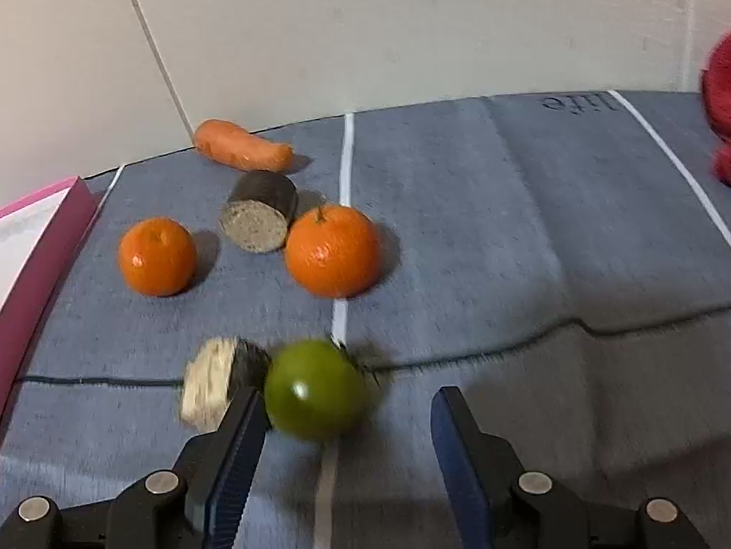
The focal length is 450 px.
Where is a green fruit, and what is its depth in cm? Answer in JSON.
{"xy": [315, 388], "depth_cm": 13.1}
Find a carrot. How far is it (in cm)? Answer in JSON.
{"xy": [240, 147], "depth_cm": 27.1}
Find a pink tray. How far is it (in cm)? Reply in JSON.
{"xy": [15, 294], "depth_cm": 21.2}
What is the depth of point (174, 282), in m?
0.207
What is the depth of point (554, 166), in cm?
21.9
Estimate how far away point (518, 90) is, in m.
0.283
